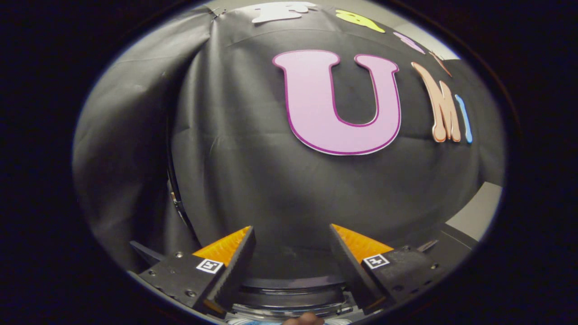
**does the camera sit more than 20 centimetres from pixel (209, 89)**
yes

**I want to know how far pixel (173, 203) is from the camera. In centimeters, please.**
24.3 centimetres

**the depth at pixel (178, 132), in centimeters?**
23.3 centimetres

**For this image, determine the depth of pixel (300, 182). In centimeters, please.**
30.9 centimetres

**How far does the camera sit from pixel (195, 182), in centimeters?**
25.2 centimetres

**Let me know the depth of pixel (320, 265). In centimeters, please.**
35.0 centimetres

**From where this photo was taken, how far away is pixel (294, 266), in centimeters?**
35.2 centimetres

